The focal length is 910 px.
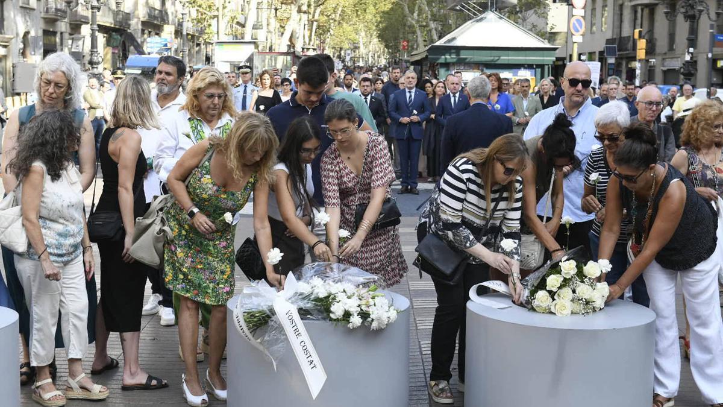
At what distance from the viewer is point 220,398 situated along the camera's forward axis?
5.39 m

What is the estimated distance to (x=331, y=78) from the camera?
7.85m

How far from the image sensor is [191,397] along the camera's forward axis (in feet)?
17.3

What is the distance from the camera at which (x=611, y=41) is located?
2307 inches

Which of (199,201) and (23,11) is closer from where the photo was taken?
(199,201)

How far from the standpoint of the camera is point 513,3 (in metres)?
37.3

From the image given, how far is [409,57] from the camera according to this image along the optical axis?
3931 centimetres

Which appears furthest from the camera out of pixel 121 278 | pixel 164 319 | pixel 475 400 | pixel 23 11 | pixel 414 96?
pixel 23 11

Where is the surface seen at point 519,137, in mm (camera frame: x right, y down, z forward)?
(842, -354, 4871)

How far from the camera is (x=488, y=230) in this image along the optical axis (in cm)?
518

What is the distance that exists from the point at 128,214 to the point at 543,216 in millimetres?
2616

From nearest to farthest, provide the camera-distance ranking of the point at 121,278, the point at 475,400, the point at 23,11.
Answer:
the point at 475,400 → the point at 121,278 → the point at 23,11

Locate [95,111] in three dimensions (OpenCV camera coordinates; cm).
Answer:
(-513, -177, 1759)

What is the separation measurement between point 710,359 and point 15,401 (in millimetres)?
3727

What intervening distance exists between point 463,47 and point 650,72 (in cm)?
3490

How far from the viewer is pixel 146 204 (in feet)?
20.4

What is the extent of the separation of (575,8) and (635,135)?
666 inches

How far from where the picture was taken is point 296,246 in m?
5.70

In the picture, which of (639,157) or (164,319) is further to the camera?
(164,319)

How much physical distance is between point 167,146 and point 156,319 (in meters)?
1.70

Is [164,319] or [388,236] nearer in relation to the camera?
[388,236]

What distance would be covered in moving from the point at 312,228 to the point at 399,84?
1281 centimetres

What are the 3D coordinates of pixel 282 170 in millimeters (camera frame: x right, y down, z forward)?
(-459, -192, 5285)
